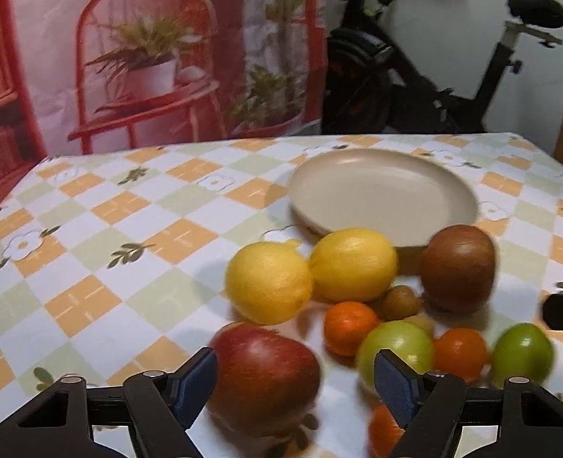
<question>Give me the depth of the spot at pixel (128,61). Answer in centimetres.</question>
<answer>79 centimetres</answer>
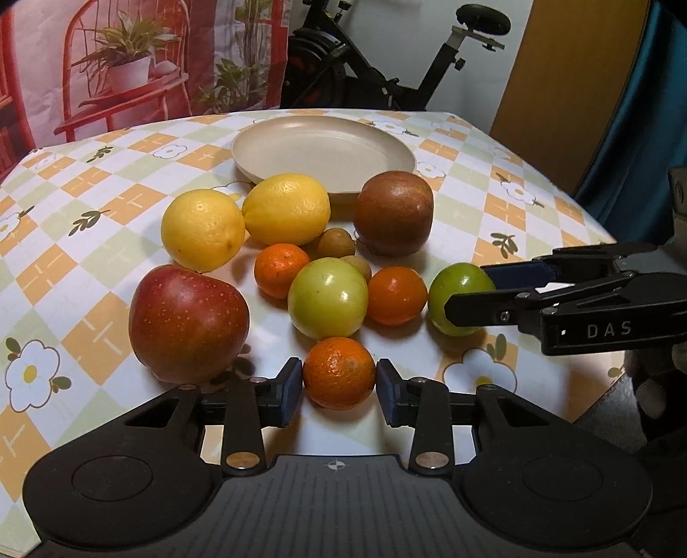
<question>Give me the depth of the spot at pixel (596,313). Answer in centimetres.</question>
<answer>10 centimetres</answer>
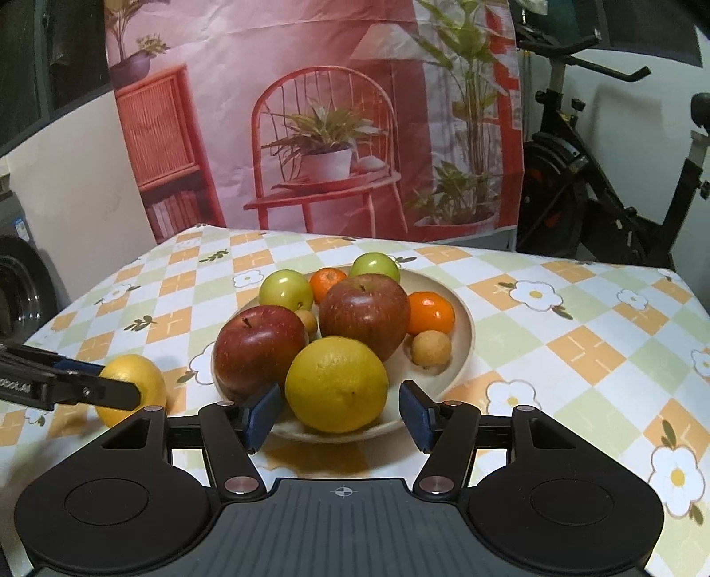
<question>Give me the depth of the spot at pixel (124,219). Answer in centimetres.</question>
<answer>102 centimetres</answer>
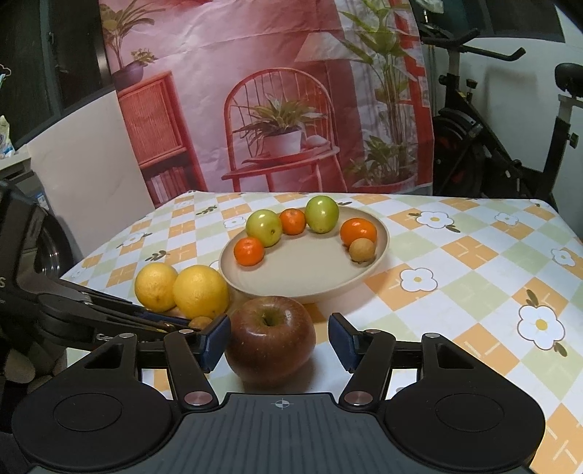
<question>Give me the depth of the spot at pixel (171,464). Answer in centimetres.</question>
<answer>4 centimetres</answer>
